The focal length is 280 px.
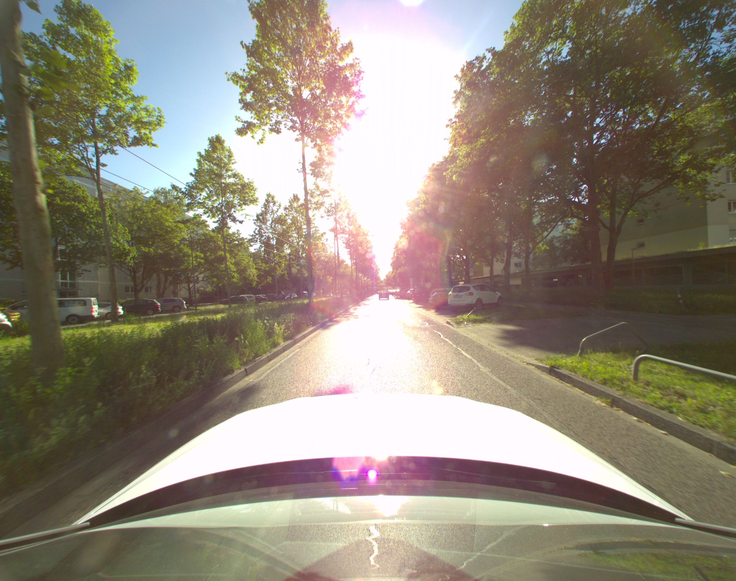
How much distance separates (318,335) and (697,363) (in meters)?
8.75

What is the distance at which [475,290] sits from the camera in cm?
1588

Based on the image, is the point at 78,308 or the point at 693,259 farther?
the point at 693,259

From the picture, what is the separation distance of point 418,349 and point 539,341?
3206mm

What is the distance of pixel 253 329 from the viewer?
6.65 meters

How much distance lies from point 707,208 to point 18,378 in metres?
42.4

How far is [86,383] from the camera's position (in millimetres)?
2848

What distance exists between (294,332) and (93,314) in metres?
22.1

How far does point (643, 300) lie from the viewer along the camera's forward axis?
38.5 feet

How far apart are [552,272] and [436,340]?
1784 inches

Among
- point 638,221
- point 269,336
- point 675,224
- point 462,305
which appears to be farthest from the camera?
point 638,221

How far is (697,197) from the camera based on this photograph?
2333 cm

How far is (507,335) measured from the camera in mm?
8559

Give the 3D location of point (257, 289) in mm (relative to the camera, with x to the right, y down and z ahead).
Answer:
(-33305, 289, 78942)

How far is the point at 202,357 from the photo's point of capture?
454 cm

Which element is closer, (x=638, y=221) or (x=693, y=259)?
(x=693, y=259)

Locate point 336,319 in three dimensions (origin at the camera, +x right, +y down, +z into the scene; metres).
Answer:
(-2.03, 1.64, 15.02)

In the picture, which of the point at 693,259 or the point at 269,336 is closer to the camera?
the point at 269,336

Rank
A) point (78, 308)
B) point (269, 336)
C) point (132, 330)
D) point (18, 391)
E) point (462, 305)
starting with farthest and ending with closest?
1. point (78, 308)
2. point (462, 305)
3. point (132, 330)
4. point (269, 336)
5. point (18, 391)

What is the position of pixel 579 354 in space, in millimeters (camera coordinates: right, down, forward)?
(3913, 1233, 5213)

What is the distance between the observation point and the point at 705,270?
25321 mm

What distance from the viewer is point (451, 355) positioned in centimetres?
651

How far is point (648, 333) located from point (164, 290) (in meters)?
58.2
